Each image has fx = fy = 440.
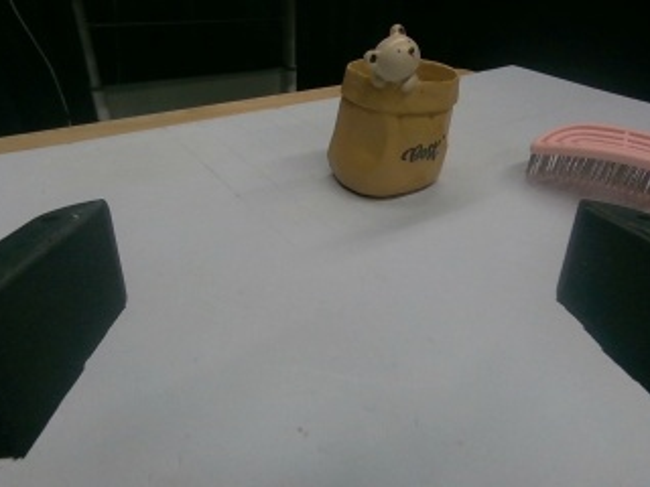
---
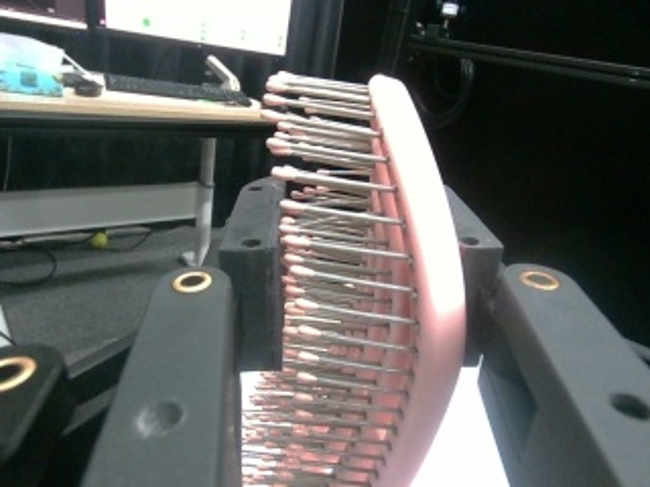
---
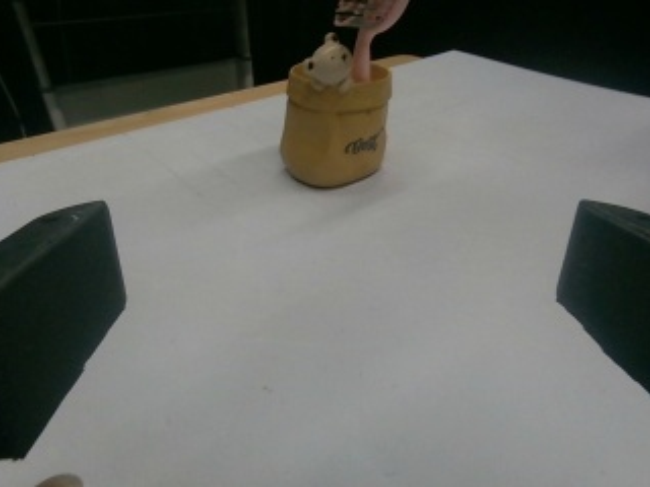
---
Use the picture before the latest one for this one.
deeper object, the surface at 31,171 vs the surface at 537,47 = The surface at 31,171
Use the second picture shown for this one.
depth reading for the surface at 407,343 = 3.4 inches
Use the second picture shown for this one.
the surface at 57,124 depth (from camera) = 34.3 inches
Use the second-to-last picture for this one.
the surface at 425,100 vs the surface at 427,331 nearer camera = The surface at 427,331
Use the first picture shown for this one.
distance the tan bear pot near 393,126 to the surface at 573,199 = 5.9 inches
